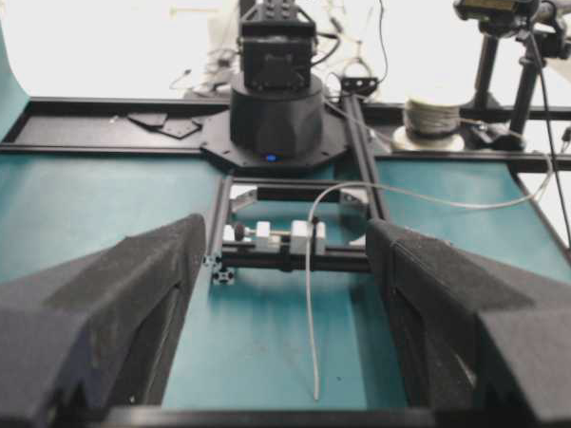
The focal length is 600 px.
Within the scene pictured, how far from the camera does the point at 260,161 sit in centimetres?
75.5

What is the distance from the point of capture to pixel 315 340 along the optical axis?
0.53 meters

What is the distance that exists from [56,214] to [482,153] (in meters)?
0.55

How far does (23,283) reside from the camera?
3.92 inches

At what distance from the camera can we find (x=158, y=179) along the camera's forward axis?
0.76 metres

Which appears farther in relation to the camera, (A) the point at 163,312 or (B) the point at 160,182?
(B) the point at 160,182

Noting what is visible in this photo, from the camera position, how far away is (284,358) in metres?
0.51

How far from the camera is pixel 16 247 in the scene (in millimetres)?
627

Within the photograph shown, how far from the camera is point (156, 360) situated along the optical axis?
12.8cm

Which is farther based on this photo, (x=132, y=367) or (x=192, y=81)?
(x=192, y=81)

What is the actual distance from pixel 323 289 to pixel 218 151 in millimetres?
274

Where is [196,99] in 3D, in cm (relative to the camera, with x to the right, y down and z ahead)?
(-14.1, -18.1, 94.8)

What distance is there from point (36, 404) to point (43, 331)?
0.01m

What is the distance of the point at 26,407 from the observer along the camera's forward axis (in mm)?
84

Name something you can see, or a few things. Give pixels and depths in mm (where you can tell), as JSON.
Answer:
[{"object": "wire", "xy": [309, 295]}, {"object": "spool", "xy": [434, 114], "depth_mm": 824}, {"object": "white clamp", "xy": [302, 235], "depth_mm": 567}]

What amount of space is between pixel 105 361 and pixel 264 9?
27.06 inches

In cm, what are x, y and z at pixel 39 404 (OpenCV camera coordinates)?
(-3.4, 2.7, 8.4)

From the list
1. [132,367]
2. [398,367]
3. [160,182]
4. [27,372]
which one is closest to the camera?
[27,372]
